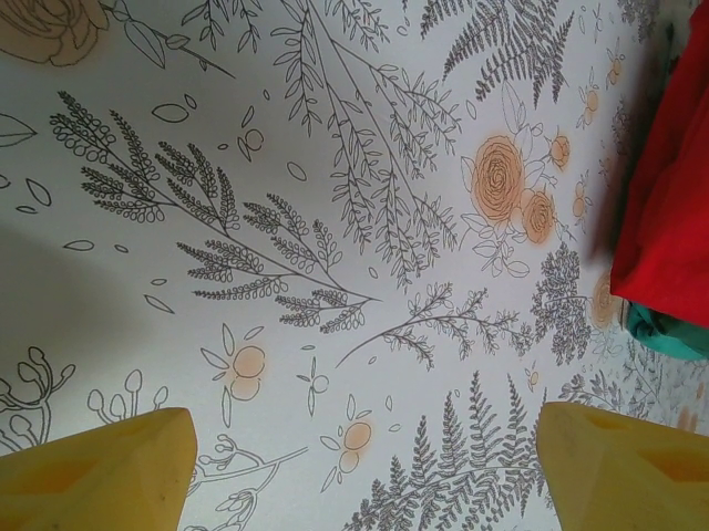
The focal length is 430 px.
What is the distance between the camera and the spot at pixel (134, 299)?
11.2 centimeters
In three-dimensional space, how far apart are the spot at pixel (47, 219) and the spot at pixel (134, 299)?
2.7 centimeters
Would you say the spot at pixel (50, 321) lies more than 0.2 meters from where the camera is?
no
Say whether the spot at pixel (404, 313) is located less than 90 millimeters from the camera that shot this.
no
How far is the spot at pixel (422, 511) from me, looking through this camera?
19.5 centimeters
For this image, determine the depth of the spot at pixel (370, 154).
15.3 centimeters
